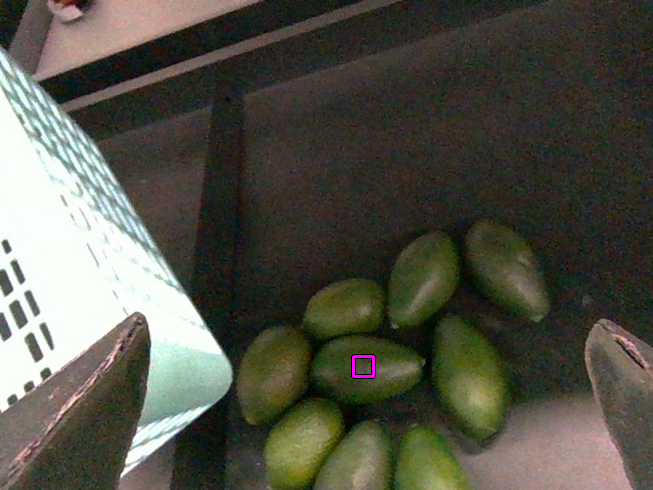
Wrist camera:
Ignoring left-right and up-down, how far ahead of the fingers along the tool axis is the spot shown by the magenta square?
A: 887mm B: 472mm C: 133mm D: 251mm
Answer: D
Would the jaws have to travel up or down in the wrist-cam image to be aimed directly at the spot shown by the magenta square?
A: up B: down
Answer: B
